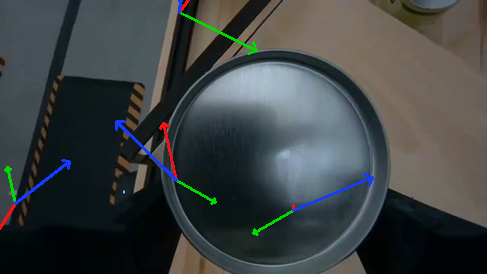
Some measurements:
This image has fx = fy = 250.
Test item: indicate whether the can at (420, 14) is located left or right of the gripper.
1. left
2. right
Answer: 2
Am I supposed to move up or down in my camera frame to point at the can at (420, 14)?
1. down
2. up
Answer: 2
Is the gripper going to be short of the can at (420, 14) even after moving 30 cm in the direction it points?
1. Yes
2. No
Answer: 2
